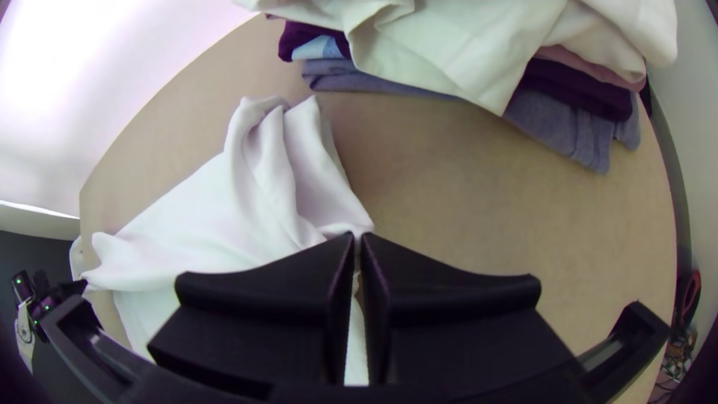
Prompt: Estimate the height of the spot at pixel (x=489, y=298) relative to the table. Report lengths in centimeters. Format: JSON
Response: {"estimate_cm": 15.1}

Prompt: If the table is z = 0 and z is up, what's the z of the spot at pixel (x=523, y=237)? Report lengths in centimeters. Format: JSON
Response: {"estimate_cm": 0.0}

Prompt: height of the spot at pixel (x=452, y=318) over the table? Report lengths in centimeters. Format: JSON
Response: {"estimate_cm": 15.1}

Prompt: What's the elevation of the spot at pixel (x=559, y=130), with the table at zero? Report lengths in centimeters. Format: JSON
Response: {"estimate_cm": 2.4}

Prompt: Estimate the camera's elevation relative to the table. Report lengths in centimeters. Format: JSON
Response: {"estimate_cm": 19.5}

